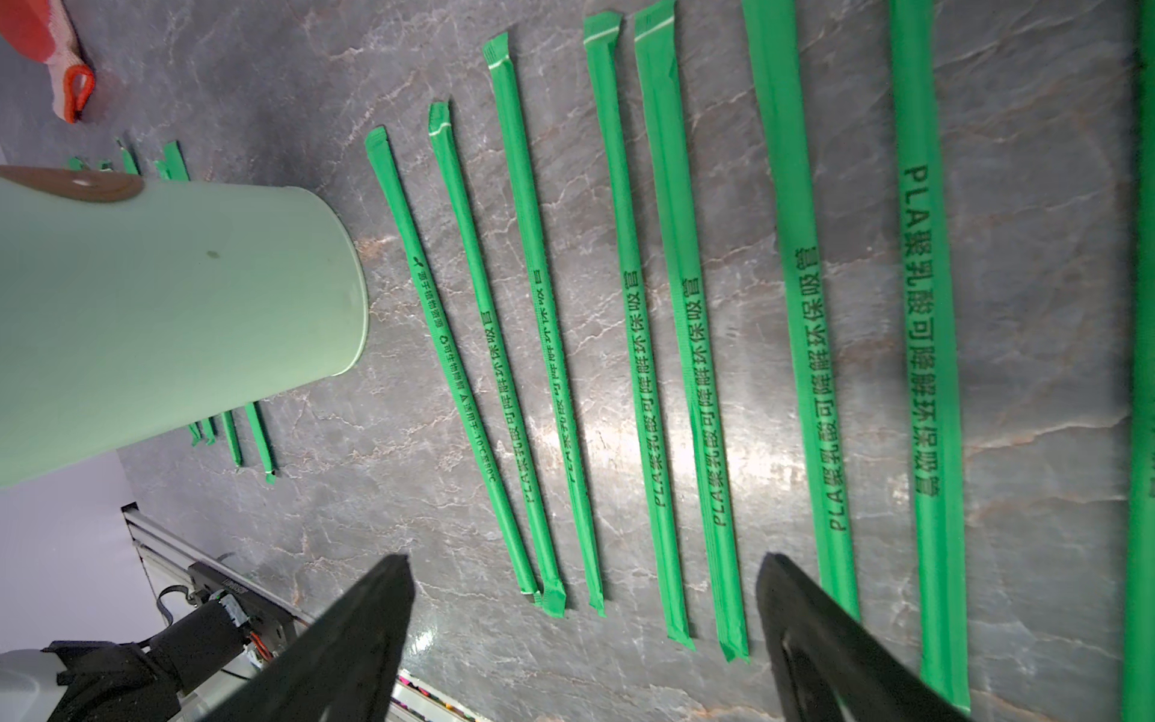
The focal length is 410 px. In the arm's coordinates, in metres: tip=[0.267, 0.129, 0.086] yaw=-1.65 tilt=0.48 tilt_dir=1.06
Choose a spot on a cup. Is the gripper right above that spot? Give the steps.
Cup: at (157, 326)
Going straight down, the gripper lands at: (663, 442)
Error right in the picture ≈ -0.173 m
Error up in the picture ≈ 0.041 m
Picture right, in the arm's axes = (cos(yaw), sin(yaw)) = (cos(-1.65), sin(-1.65)) = (-0.079, -0.997)
Picture up, in the arm's axes = (-sin(yaw), cos(yaw)) = (0.997, -0.079)
Move = error right · picture right + error up · picture up = -0.173 · (-0.079, -0.997) + 0.041 · (0.997, -0.079) = (0.055, 0.169) m
Target = tip + move = (0.267, 0.129) + (0.055, 0.169) = (0.322, 0.298) m
Length of the move = √(0.055² + 0.169²) = 0.178 m
Lined up (within 0.02 m)? 0.178 ≥ 0.02, so no
